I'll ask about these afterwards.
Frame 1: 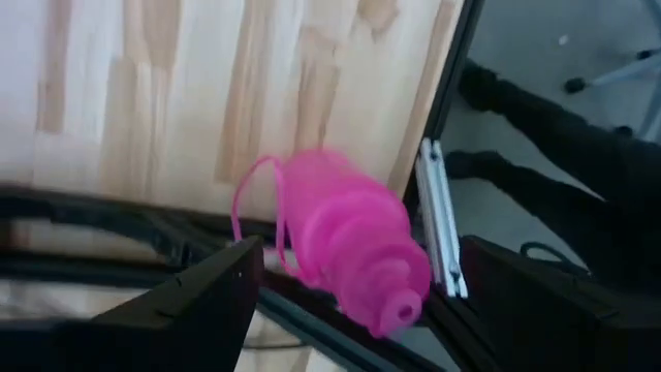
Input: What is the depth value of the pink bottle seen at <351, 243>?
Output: 0.169 m
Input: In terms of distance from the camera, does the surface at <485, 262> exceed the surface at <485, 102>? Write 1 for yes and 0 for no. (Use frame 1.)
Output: 0
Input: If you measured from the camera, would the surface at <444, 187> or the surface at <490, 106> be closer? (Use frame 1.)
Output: the surface at <444, 187>
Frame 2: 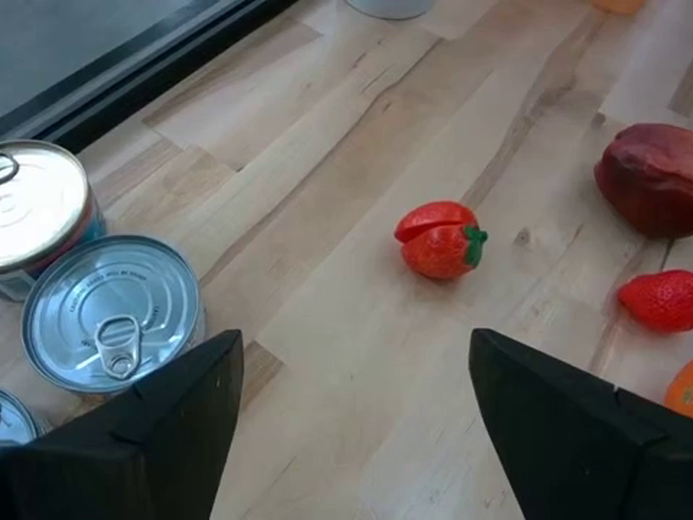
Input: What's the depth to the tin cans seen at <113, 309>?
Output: 0.225 m
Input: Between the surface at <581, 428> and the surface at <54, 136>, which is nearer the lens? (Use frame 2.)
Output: the surface at <581, 428>
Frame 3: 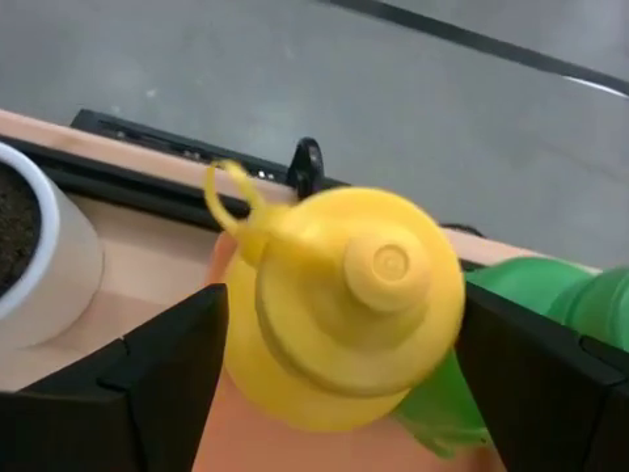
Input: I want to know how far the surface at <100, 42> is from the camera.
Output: 1.241 m
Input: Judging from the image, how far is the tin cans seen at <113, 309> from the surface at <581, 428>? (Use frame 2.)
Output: 0.216 m
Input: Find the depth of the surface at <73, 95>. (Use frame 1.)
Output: 0.250 m
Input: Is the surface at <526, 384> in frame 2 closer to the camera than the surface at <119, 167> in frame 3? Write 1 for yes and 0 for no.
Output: 1
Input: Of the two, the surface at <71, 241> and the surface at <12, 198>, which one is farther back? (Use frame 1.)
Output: the surface at <71, 241>
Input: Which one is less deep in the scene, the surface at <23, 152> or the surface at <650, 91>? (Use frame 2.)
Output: the surface at <23, 152>
